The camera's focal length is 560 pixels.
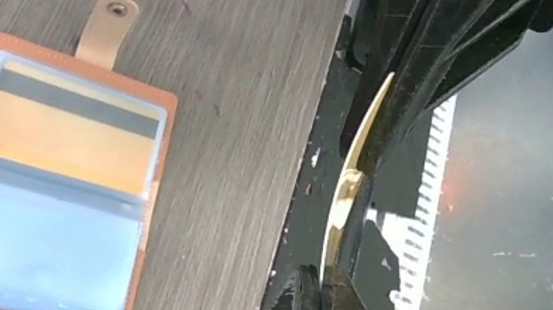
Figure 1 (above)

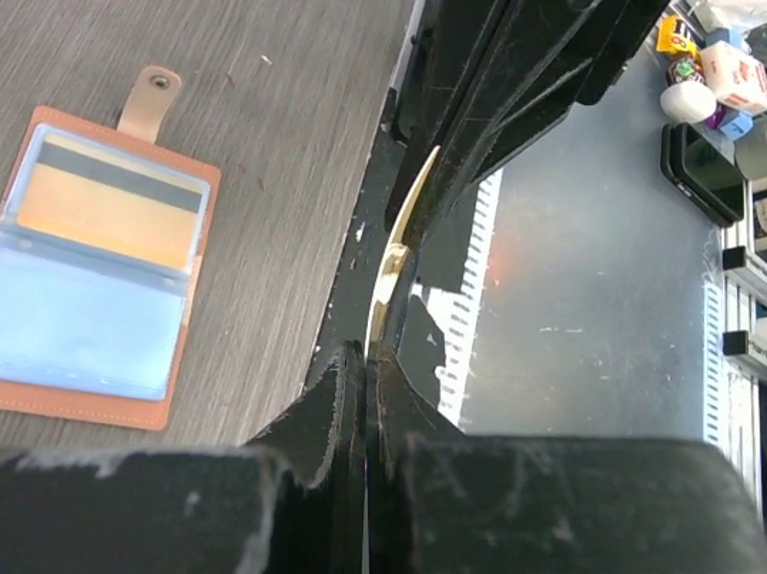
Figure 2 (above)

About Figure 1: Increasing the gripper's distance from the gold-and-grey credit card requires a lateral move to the right.
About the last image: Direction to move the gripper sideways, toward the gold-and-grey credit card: left.
